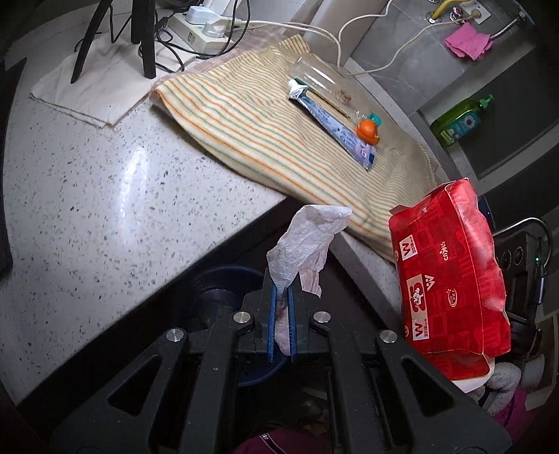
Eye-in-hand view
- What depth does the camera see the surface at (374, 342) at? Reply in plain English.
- It's roughly 2.5in from the lens.
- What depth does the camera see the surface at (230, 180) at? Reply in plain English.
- It's roughly 7.0in from the lens.
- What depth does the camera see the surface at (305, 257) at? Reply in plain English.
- It's roughly 4.3in from the lens.
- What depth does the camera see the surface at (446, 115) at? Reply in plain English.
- It's roughly 18.6in from the lens.
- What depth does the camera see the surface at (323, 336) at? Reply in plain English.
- It's roughly 2.8in from the lens.
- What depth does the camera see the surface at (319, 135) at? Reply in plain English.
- It's roughly 10.0in from the lens.
